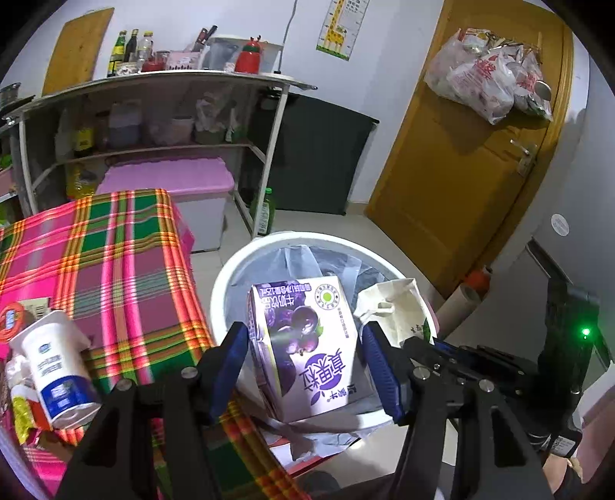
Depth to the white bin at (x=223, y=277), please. 21.9 centimetres
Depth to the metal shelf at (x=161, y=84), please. 70.2 centimetres
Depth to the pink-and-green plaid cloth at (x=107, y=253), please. 19.8 centimetres
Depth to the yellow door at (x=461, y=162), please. 94.0 centimetres
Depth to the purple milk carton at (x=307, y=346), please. 11.1 centimetres
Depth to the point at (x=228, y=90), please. 73.9 centimetres
